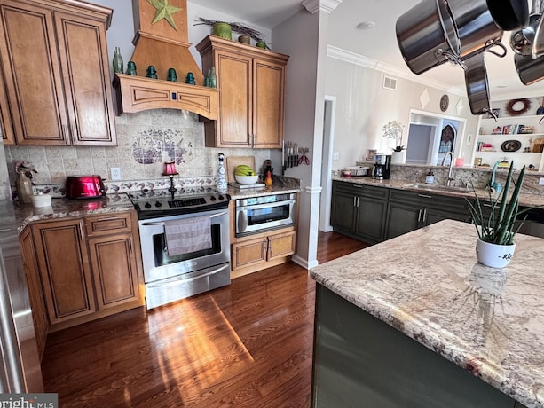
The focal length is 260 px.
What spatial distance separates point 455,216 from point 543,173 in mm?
915

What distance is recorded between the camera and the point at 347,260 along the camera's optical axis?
111 centimetres

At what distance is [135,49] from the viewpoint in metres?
2.22

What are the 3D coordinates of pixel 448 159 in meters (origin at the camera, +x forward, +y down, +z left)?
(6.06, -1.05, -4.13)

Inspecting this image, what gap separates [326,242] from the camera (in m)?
3.83

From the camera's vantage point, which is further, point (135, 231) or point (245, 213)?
point (245, 213)

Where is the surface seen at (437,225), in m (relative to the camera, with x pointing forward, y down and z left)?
(1.62, 0.13, -1.03)

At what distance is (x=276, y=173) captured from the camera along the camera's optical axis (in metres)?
3.33

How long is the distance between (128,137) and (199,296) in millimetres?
1667

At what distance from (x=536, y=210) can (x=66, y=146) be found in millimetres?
4085

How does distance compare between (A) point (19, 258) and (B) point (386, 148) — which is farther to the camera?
(B) point (386, 148)

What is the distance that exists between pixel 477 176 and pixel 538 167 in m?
3.74

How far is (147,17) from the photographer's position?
2.20 meters

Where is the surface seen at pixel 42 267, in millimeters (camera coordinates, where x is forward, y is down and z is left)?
(1769, 431, 1562)

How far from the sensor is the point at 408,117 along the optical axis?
196 inches

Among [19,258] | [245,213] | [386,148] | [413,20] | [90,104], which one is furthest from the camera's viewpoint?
[386,148]

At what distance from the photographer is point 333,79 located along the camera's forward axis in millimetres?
3855

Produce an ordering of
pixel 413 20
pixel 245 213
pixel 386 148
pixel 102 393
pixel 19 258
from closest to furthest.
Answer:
pixel 19 258
pixel 413 20
pixel 102 393
pixel 245 213
pixel 386 148

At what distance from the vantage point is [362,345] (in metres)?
0.89

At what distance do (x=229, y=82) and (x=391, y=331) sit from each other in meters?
2.58

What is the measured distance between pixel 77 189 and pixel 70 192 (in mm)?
60

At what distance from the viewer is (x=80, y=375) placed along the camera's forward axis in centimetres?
160

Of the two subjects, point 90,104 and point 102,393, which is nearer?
point 102,393
